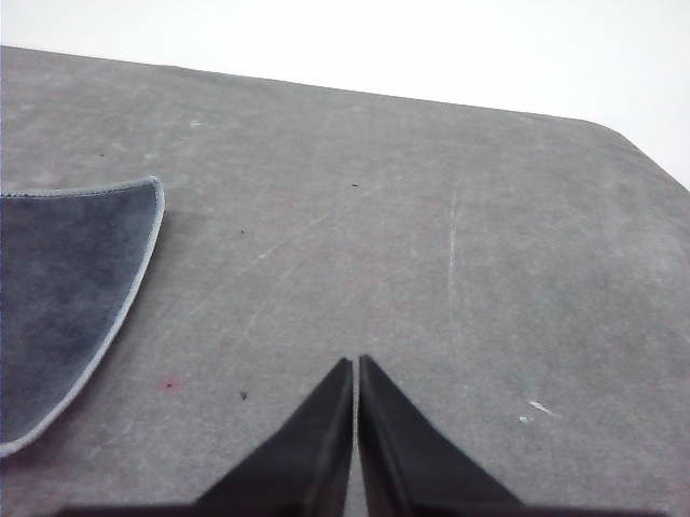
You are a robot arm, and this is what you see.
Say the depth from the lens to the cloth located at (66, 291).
It's about 0.286 metres away.

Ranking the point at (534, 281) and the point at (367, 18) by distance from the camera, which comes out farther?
The point at (367, 18), by depth.

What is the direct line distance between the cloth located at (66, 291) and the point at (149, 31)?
roughly 0.481 metres

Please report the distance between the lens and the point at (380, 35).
Depth: 0.641 metres.

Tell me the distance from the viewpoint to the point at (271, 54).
It's about 0.654 metres away.

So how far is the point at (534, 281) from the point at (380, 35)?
About 0.431 metres.

